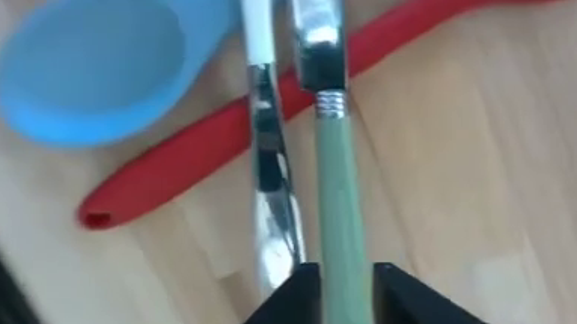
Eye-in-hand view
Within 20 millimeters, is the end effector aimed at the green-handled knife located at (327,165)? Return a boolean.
true
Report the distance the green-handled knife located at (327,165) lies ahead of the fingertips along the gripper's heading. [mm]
81
